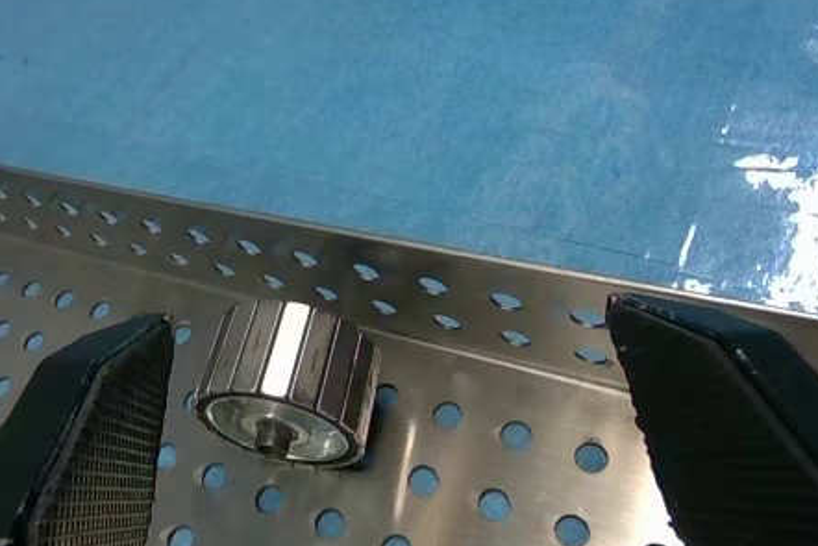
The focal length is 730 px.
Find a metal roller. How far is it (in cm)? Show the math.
Location: (289, 382)
Endpoints: (208, 368), (372, 395)
Span in the image = √((372 - 208)² + (395 - 368)²) = 166 px
Actual span ≈ 3.9 cm
Depth = focal length × actual span / span in the image = 730 × 3.9 / 166 = 17.2 cm
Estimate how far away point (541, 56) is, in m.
0.25
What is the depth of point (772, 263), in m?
0.19
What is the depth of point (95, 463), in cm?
7.5
